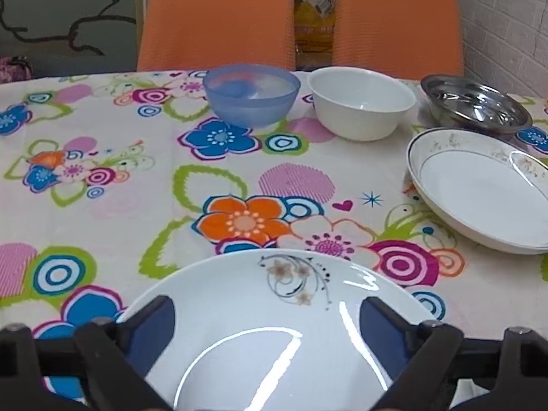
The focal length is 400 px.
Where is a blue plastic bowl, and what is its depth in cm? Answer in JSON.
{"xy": [245, 87], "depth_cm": 43.4}
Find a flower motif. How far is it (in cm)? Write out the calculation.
Position in the image: (254, 220)
Opposite edges: (191, 226), (284, 219)
Apparent size = sqrt((284 - 191)**2 + (226 - 219)**2) = 93 px
Physical size ~ 6.8 cm
Depth = focal length * physical size / apparent size = 400 * 6.8 / 93 = 29.2 cm
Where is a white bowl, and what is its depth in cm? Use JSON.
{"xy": [343, 111], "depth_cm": 36.0}
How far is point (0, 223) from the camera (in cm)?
26.7
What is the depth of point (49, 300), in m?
0.22
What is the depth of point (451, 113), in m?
0.39
